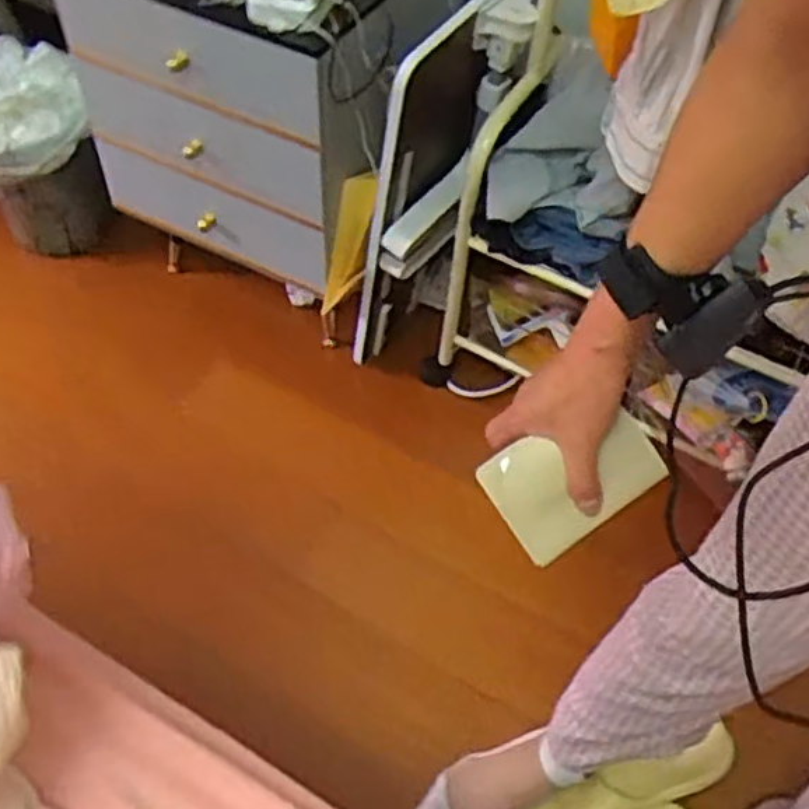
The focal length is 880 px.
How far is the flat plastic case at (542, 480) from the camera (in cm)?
60.3
